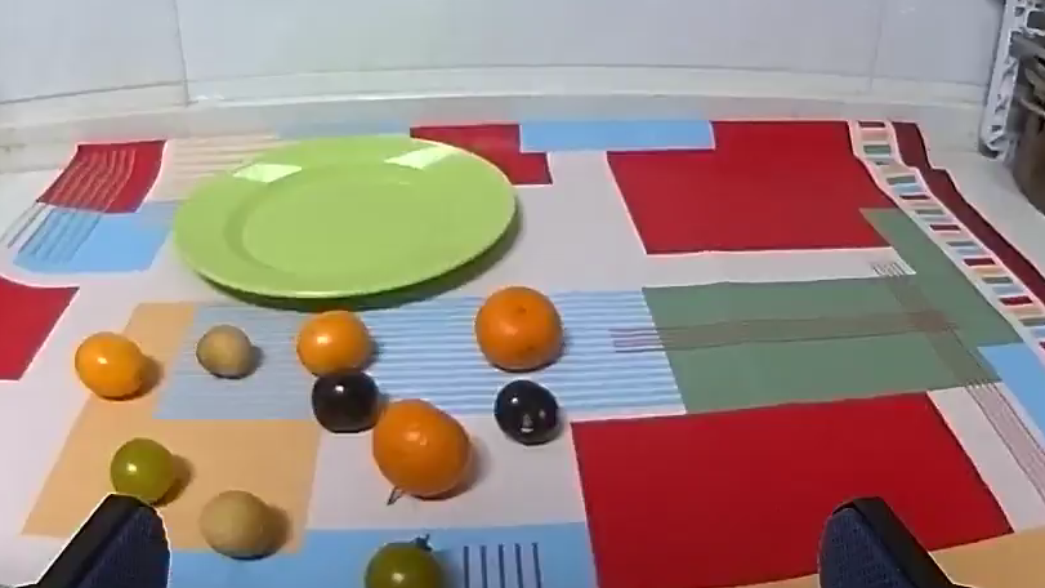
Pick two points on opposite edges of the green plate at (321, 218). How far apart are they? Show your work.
Physical size ≈ 21.9 cm
Edge pixels: (174, 223), (514, 213)
Size in pixels = √((514 - 174)² + (223 - 213)²) = 340 px
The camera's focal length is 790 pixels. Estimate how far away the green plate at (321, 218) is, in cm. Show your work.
Distance = focal length × physical size / size in pixels = 790 × 21.9 / 340 = 50.9 cm
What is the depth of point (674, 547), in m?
0.289
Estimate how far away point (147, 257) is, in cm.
48.5
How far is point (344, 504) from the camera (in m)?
0.310
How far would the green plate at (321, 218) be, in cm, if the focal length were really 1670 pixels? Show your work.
Distance = focal length × physical size / size in pixels = 1670 × 21.9 / 340 = 107.6 cm
